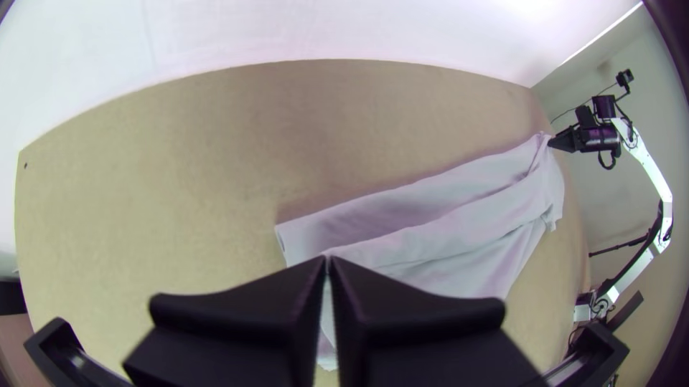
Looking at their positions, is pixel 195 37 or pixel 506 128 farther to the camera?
pixel 506 128

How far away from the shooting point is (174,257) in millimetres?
156

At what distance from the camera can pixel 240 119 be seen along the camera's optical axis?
0.204 m

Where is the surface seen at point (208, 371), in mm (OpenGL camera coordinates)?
(-20, -29, -30)

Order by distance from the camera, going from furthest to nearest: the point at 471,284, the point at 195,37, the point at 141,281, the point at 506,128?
1. the point at 506,128
2. the point at 471,284
3. the point at 195,37
4. the point at 141,281

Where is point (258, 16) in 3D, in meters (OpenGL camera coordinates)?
(-0.066, 0.170, -0.181)

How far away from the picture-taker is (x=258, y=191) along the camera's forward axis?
0.192 m

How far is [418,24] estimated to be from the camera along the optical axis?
10.16 inches

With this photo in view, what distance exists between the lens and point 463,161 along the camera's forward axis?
29.1 centimetres

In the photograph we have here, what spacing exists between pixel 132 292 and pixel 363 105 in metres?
0.283

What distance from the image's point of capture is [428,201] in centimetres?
23.4

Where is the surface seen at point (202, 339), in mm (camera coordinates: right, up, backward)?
(-24, -28, -38)

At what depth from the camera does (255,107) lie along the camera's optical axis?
212mm

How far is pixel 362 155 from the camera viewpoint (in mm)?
236

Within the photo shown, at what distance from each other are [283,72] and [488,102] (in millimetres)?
385

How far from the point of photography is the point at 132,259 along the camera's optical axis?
5.59 inches

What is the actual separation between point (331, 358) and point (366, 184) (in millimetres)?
155

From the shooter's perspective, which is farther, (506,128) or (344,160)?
(506,128)

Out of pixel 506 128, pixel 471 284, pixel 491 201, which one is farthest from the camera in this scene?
pixel 506 128

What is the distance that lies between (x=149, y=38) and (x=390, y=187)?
0.892ft

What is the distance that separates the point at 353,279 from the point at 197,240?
0.141 meters

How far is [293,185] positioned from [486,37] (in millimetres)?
438

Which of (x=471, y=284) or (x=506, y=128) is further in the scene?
(x=506, y=128)
